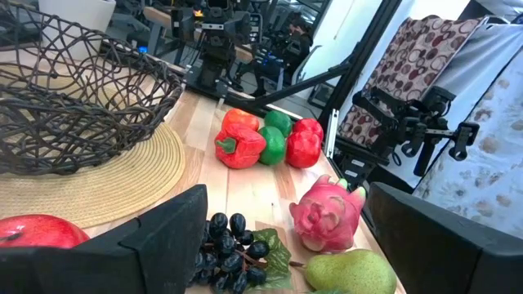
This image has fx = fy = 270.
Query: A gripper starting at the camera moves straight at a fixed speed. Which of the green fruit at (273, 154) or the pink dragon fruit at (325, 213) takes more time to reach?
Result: the green fruit
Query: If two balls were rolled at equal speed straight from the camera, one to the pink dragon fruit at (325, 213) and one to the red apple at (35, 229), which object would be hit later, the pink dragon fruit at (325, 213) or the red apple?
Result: the pink dragon fruit
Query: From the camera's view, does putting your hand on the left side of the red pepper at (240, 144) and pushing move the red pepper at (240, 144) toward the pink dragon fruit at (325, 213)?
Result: yes
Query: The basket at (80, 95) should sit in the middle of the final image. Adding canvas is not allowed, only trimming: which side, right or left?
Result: right
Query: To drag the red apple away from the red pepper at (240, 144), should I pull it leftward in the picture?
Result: yes
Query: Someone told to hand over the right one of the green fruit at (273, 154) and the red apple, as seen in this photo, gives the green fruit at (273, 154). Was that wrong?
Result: no
